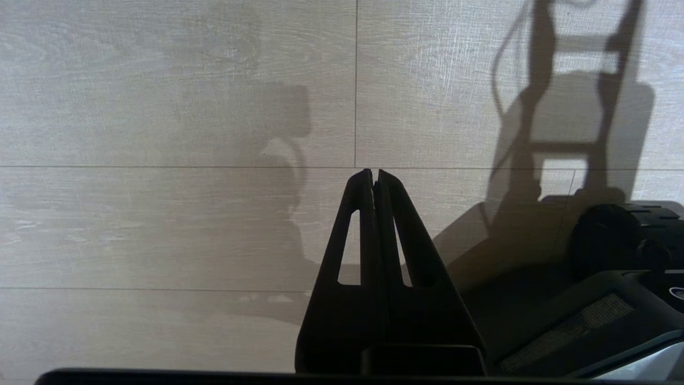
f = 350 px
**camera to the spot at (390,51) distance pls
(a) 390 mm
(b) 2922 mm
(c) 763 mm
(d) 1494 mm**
a

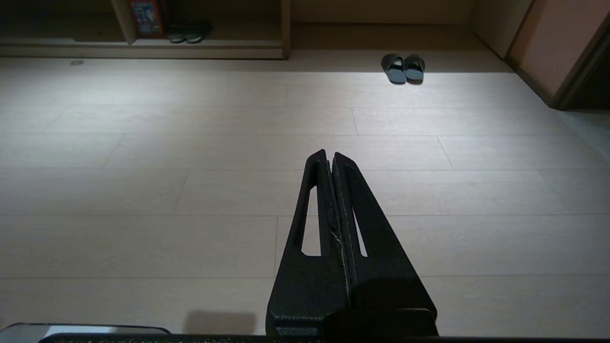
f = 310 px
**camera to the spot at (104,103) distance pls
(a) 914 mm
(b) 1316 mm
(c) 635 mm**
b

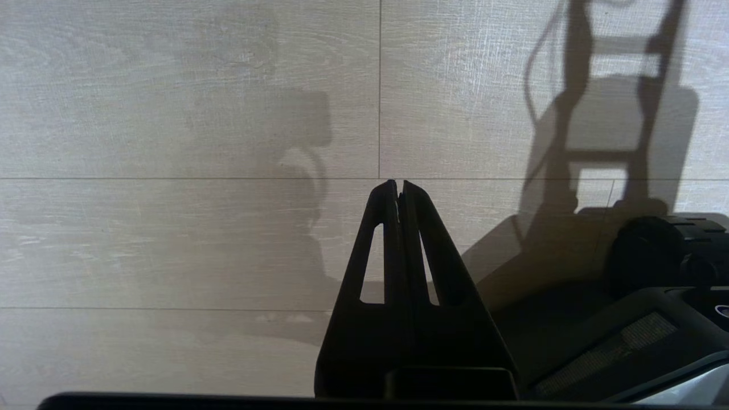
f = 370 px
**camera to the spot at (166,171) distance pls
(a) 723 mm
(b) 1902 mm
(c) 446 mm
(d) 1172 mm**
c

